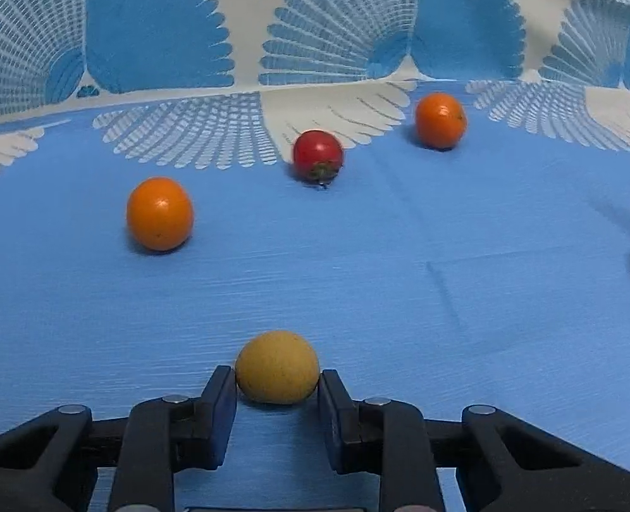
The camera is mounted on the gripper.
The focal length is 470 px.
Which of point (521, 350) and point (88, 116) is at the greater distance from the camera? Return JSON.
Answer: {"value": "point (88, 116)"}
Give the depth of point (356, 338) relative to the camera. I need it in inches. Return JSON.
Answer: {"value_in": 7.3}
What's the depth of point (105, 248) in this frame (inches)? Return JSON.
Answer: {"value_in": 9.1}
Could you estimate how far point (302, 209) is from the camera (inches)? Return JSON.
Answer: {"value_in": 10.1}
